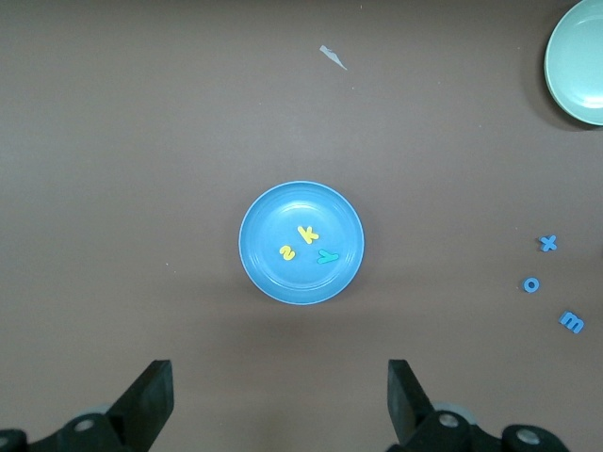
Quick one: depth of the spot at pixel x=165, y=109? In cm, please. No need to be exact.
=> 58
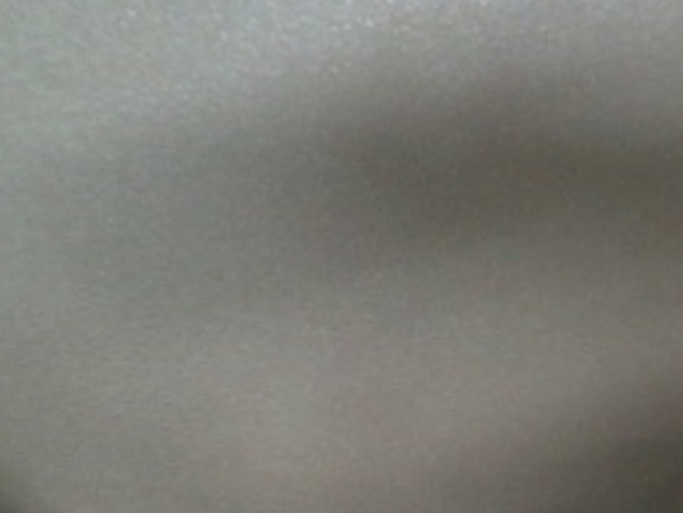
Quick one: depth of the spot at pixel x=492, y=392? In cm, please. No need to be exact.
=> 15
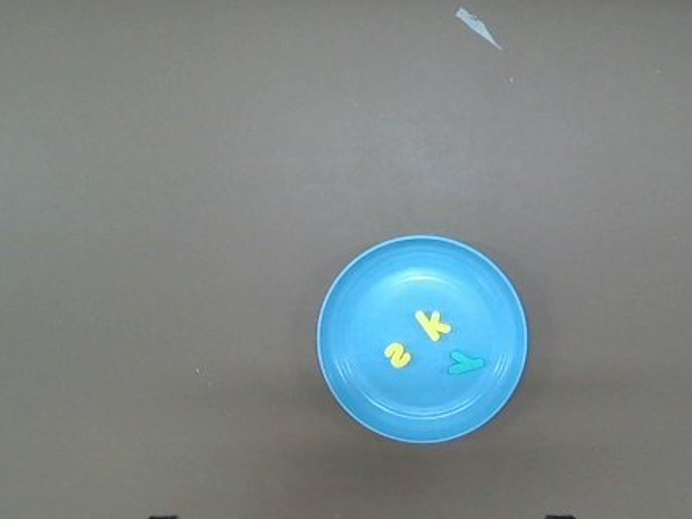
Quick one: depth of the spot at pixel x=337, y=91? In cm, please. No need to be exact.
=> 60
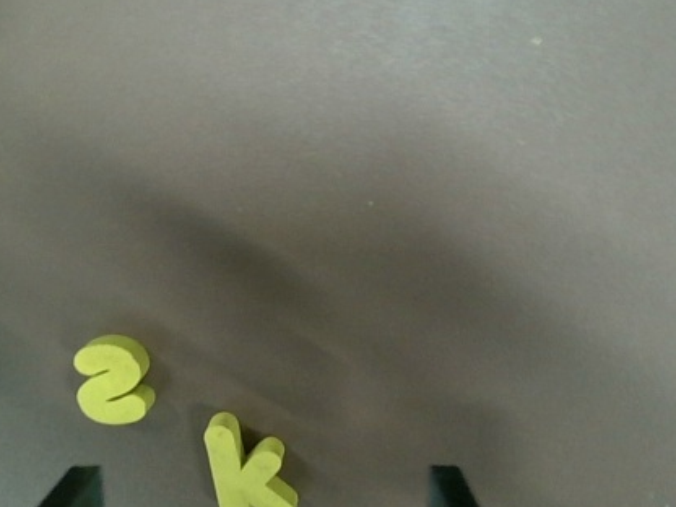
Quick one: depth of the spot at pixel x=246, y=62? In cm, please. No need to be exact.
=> 16
